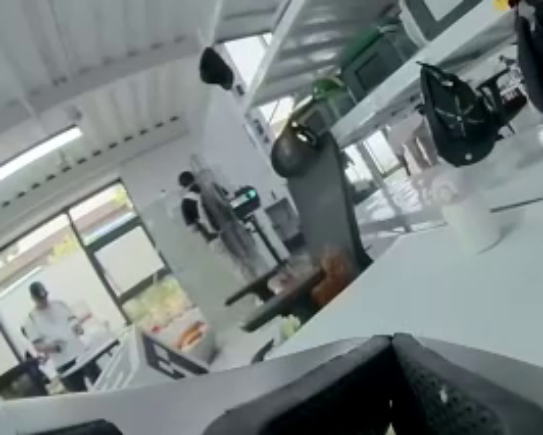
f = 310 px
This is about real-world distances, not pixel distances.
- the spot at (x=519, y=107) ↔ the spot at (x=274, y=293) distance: 1.62 m
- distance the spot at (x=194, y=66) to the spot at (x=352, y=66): 2.91 m
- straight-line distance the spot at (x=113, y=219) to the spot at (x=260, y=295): 4.20 m
